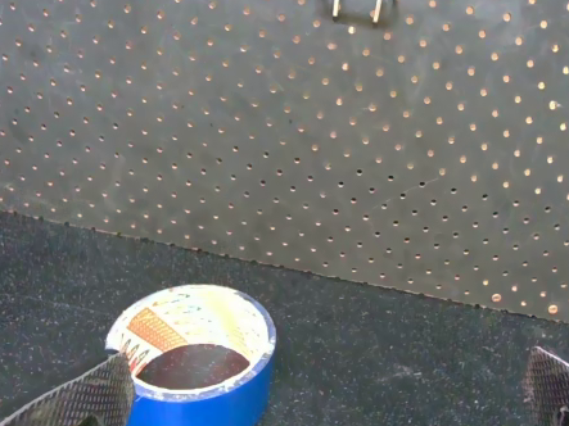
jaw tip to the tape roll at column 194, row 353 distance: 21.8 cm
